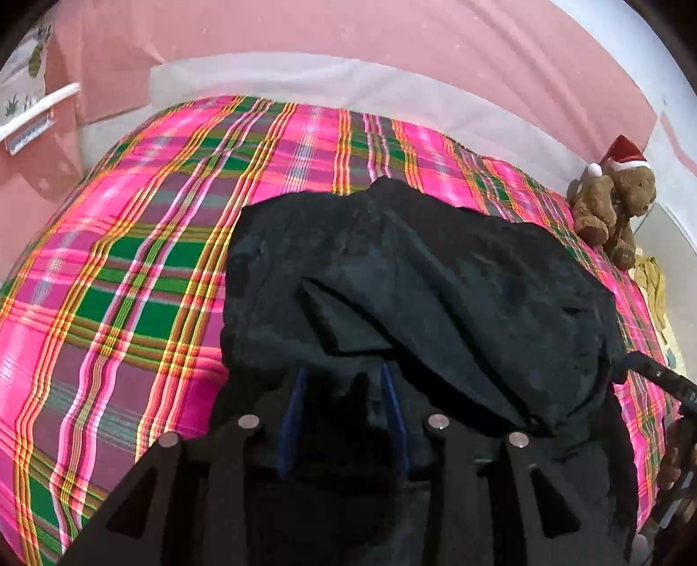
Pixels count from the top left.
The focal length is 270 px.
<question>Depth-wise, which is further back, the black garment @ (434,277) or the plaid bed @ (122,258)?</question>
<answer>plaid bed</answer>
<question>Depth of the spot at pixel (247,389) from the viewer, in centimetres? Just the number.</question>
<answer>14.3</answer>
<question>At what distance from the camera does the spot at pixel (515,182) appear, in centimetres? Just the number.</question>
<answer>62.6</answer>
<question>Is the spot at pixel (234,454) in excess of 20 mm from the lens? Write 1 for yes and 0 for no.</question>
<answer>1</answer>
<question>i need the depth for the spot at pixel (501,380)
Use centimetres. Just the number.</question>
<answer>12.2</answer>
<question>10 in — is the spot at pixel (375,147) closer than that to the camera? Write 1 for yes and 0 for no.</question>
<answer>0</answer>
